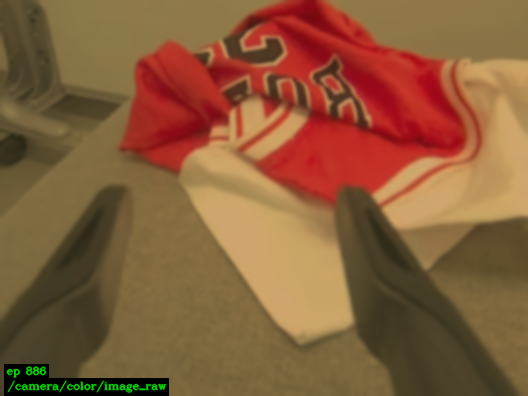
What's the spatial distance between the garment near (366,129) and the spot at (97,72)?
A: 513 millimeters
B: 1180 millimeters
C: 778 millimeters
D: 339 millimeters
C
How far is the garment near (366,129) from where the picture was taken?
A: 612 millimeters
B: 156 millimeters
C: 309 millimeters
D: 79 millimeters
C
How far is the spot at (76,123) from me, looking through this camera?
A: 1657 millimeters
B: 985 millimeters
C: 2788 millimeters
B
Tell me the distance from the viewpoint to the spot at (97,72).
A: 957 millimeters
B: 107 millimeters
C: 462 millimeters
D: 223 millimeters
A
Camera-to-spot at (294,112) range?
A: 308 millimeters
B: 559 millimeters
A
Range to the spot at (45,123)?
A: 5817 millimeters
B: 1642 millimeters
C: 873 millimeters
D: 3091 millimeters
C
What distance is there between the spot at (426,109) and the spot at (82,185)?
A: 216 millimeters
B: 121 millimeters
A
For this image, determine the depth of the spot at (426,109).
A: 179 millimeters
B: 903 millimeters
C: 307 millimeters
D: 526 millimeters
C
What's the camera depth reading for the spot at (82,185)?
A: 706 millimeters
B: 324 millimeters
B
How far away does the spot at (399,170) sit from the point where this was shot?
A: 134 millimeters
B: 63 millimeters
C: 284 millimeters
C
